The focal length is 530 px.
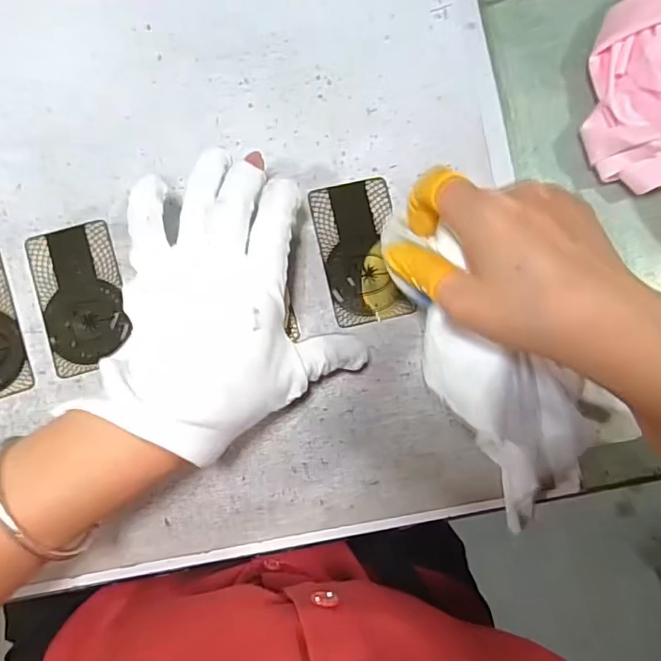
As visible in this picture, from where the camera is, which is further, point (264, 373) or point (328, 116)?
point (328, 116)

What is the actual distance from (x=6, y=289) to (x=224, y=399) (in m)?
0.169

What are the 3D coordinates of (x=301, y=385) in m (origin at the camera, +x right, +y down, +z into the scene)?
(-0.015, 0.028, 0.269)

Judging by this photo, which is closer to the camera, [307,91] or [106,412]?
[106,412]

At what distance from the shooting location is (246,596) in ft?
0.791

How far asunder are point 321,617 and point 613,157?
1.013 feet

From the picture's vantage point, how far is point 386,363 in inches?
12.36

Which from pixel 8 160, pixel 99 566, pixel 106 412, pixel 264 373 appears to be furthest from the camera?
pixel 8 160

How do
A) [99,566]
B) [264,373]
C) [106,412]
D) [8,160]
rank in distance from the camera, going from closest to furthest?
1. [106,412]
2. [264,373]
3. [99,566]
4. [8,160]

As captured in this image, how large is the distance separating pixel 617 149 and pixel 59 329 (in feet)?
1.148

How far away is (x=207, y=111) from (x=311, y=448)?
215 mm

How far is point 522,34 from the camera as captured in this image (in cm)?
36.0

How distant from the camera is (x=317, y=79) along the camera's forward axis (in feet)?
1.105

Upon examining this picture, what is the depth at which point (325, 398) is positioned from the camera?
12.06 inches

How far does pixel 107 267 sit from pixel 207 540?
16.9 cm

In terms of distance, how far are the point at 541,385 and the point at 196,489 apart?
0.649 ft

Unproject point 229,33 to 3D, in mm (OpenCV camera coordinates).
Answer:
(-64, -187, 337)

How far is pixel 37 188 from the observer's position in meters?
0.313

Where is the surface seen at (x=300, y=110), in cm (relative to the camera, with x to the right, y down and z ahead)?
(-1.9, -13.7, 33.3)

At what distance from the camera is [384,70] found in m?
0.341

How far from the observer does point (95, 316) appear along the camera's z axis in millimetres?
304

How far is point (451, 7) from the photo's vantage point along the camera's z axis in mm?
350

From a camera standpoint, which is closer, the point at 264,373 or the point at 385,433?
the point at 264,373
